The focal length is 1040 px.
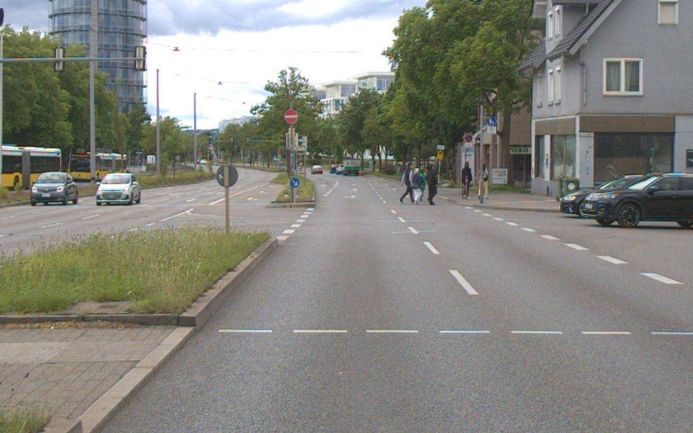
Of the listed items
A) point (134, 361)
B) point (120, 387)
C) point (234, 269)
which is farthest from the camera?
point (234, 269)

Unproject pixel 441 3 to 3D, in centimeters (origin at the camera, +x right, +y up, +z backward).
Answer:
(567, 1213, -6116)

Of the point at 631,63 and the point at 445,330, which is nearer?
the point at 445,330

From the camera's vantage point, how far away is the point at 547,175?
166ft

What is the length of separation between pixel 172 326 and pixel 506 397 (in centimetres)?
376

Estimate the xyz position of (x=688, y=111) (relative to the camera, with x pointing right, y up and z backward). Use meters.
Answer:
(14.55, 4.24, -43.34)

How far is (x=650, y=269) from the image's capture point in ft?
53.8

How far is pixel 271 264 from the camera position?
16.4 metres

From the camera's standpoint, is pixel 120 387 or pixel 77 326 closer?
pixel 120 387

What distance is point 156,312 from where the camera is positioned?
9.91 metres

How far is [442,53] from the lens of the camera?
60298mm

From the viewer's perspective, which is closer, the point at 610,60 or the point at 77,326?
the point at 77,326

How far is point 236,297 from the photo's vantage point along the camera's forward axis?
40.1ft

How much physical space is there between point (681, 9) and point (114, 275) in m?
36.8

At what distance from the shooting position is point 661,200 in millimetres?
29431

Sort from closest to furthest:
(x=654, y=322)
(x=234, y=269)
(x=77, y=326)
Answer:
(x=77, y=326) → (x=654, y=322) → (x=234, y=269)

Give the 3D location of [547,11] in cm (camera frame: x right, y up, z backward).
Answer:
(993, 967, -5039)

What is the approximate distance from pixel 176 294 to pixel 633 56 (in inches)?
1426

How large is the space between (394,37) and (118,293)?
54.3 m

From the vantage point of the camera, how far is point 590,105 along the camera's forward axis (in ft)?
142

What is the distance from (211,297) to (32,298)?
1847 mm

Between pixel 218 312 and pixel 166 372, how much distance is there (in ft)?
10.3

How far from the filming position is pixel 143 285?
1123cm
